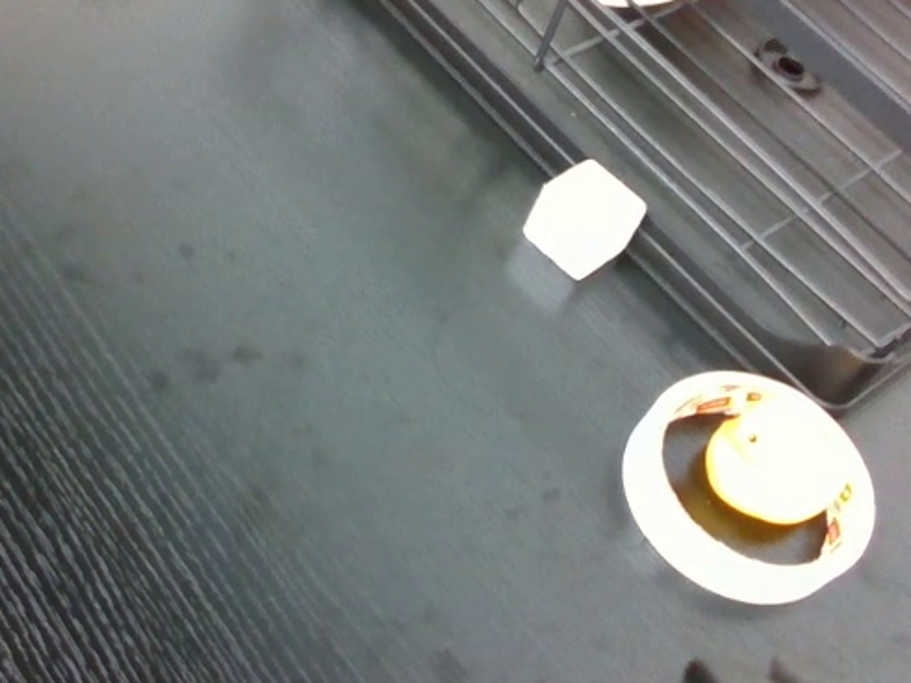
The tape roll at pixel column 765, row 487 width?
91 millimeters
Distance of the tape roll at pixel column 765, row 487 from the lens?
431 millimeters
